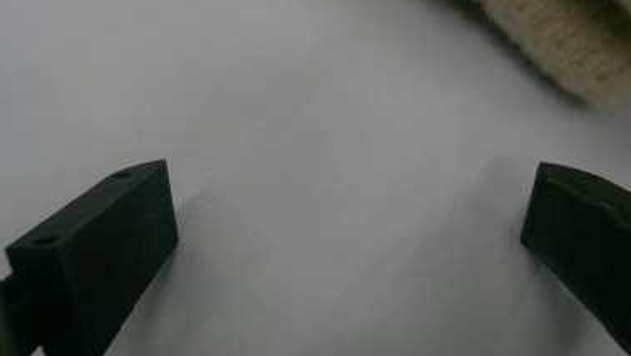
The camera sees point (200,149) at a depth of 4.4 inches.
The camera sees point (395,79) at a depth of 4.8 inches.
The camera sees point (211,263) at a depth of 3.8 inches.
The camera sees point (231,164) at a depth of 4.3 inches.
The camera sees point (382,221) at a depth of 3.9 inches.
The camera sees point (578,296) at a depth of 2.8 inches.
